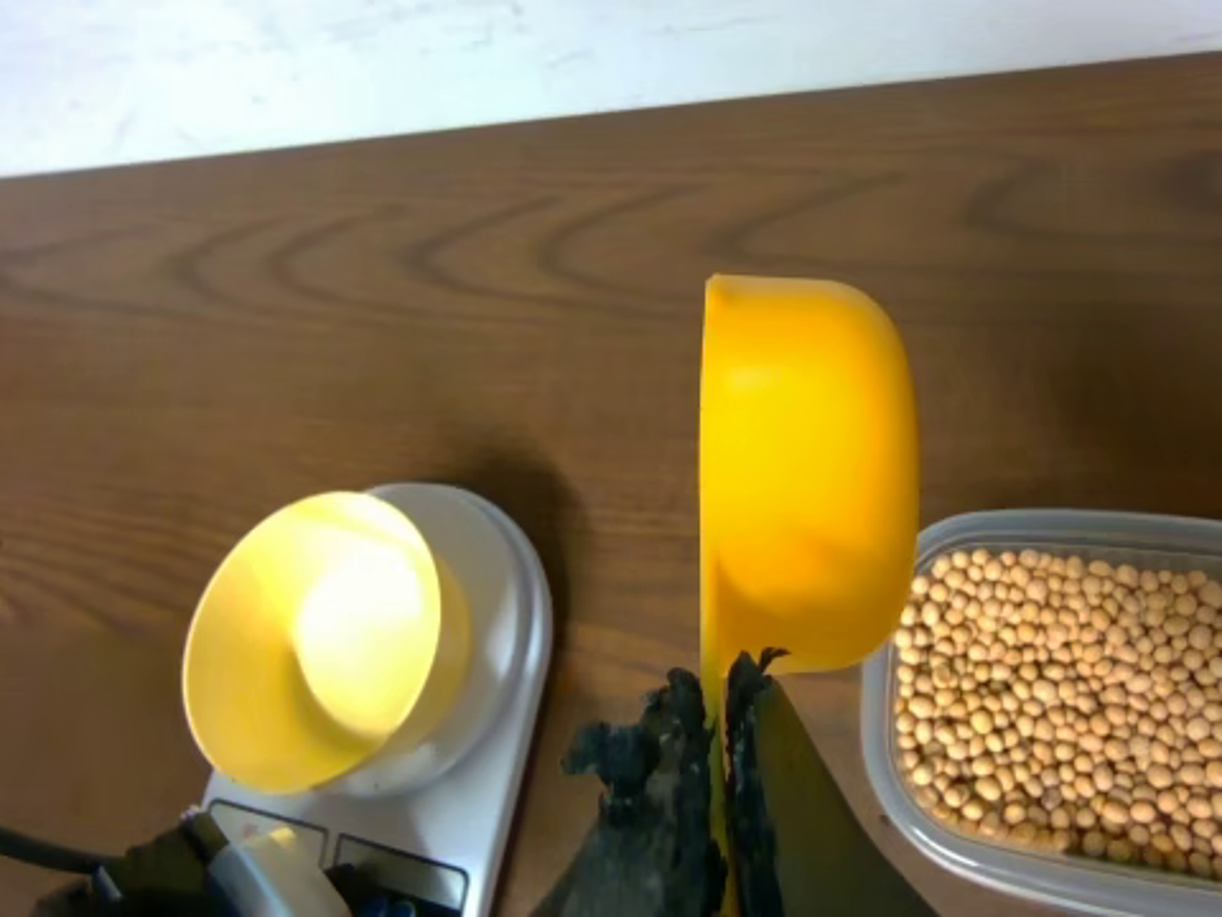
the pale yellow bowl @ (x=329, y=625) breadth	4.8 inches
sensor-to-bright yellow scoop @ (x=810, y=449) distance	3.8 inches
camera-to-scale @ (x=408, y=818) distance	13.7 inches
